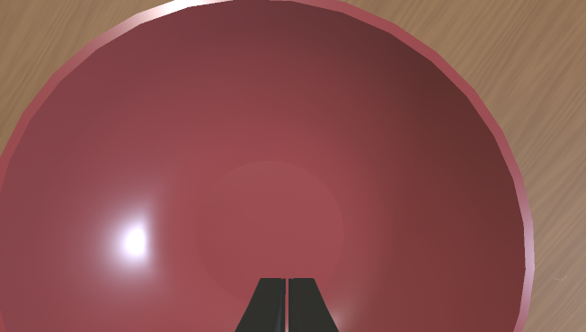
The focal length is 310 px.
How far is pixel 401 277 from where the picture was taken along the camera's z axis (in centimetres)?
14.4

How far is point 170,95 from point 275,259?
9.0cm

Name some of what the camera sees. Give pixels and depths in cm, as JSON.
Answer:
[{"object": "bowl", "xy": [249, 189], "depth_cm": 15.4}]

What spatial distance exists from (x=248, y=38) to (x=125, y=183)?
0.08m

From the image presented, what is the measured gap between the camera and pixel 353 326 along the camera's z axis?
15.0 cm

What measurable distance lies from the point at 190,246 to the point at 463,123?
0.427ft

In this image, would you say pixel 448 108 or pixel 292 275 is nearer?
pixel 448 108

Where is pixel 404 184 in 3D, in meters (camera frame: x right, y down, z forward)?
(0.049, 0.008, 0.138)

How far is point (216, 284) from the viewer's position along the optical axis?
15.7cm

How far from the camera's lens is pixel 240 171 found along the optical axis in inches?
6.02

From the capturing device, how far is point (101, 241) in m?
0.13

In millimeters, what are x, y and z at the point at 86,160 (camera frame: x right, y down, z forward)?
(-80, -2, 121)

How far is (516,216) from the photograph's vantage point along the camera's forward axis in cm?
10.3

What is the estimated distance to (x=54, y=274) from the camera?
0.12 m

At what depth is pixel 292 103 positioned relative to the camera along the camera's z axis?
138 mm

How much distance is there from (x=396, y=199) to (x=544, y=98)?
0.09 meters
